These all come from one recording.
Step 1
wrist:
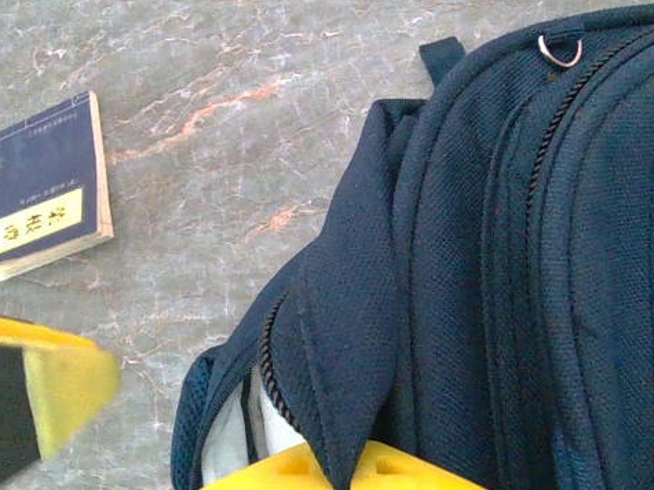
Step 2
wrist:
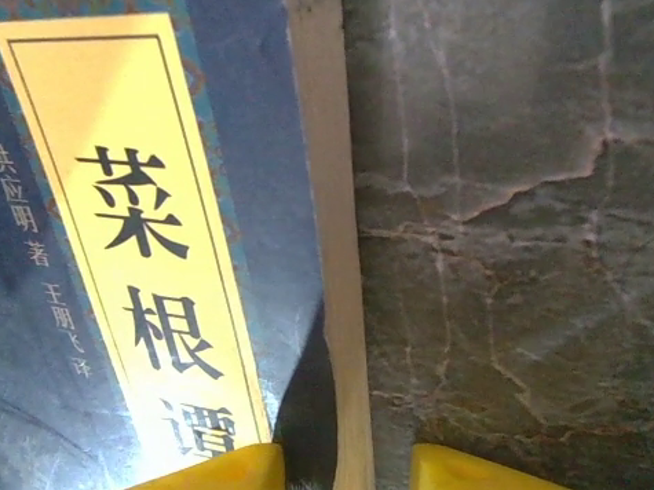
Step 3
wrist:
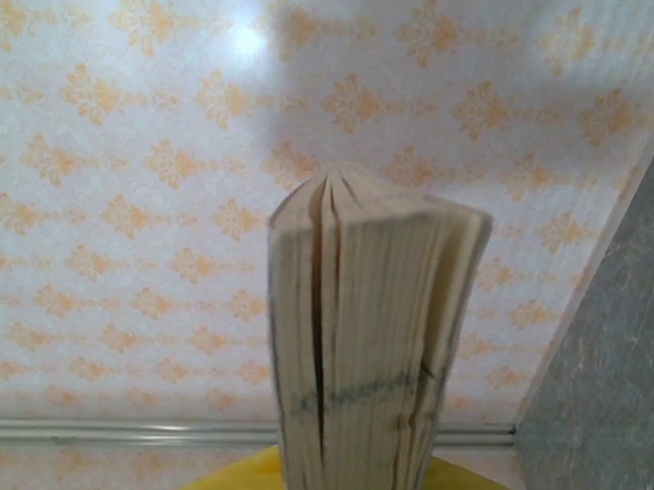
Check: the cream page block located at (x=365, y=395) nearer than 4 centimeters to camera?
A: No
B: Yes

A

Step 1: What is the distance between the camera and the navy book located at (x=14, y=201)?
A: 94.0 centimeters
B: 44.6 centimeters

B

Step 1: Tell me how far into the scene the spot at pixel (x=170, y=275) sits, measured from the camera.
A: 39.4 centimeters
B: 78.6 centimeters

A

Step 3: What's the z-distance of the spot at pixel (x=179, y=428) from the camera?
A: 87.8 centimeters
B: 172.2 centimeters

A

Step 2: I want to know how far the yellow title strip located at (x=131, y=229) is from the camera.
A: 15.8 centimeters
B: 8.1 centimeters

B

